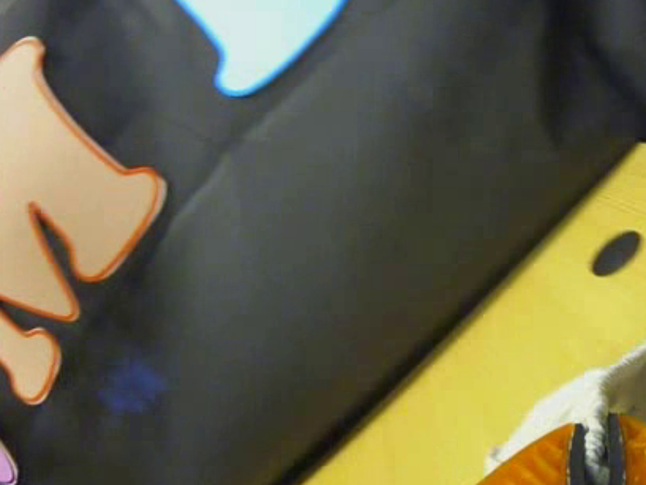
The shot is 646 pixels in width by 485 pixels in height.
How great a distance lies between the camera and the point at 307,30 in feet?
1.560

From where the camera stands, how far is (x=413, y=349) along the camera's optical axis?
53.5 cm

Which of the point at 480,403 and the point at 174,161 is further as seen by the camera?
the point at 174,161

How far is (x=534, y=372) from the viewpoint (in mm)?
354

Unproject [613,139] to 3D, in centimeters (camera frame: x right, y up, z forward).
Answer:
(31.3, 13.1, 47.8)

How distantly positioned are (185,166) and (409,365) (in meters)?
0.334

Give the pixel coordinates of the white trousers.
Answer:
(637, 386)

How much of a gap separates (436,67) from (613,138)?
0.221m

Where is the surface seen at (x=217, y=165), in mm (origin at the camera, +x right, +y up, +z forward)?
(-112, 81, 500)

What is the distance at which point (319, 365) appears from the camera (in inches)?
21.04

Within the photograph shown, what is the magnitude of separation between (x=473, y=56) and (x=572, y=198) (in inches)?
8.14

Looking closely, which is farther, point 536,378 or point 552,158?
point 552,158

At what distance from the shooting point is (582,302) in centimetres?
36.7

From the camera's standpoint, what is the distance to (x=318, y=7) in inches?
18.56

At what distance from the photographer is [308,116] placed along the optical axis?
19.02 inches

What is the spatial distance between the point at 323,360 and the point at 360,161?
0.233 metres

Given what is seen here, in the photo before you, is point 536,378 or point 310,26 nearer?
point 536,378

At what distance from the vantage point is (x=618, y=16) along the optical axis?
0.452m
